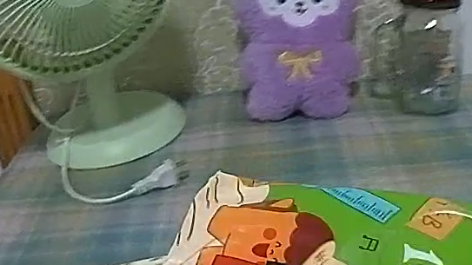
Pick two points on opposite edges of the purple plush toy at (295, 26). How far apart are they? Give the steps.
Real size ≈ 12.6 cm
Edge pixels: (243, 29), (353, 23)
Size in pixels = √((353 - 243)² + (29 - 23)²) = 110 px
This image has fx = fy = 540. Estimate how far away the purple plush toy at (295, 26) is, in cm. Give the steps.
Distance = focal length · real size / size in pixels = 540 · 12.6 / 110 = 61.9 cm
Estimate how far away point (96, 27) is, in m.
0.447
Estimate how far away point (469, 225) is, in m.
0.123
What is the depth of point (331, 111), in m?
0.610
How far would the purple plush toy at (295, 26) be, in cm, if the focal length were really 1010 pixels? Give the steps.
Distance = focal length · real size / size in pixels = 1010 · 12.6 / 110 = 115.7 cm
